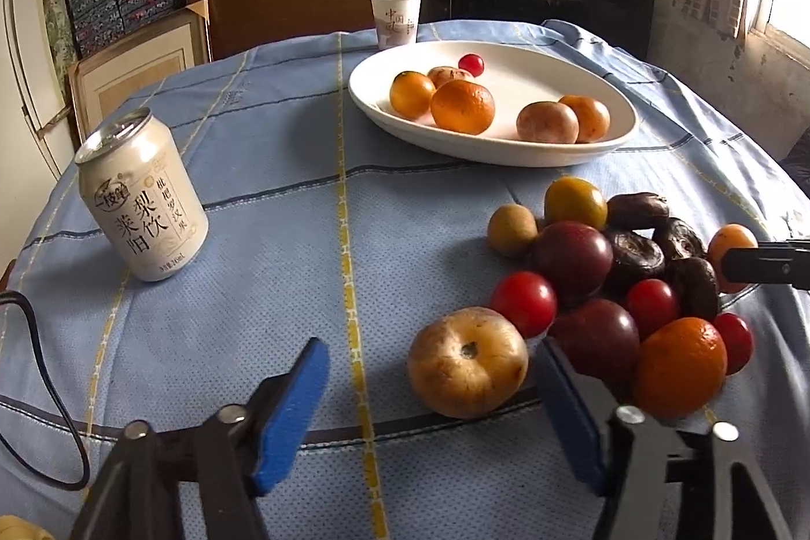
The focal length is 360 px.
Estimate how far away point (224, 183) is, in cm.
23.0
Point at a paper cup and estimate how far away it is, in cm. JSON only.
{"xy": [395, 18], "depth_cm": 39.8}
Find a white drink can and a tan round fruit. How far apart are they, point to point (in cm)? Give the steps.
White drink can: at (143, 203), depth ≈ 13.6 cm
Tan round fruit: at (467, 362), depth ≈ 11.9 cm
Offset across the image ≈ 17.0 cm
Depth offset = 13.6 - 11.9 = 1.7 cm
Straight-line distance = √(offset across the image² + depth offset²) = √(17.0² + 1.7²) = 17.1 cm
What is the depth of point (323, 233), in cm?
19.7
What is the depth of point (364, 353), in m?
0.150
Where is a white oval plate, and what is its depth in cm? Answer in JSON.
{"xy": [551, 64], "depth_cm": 34.6}
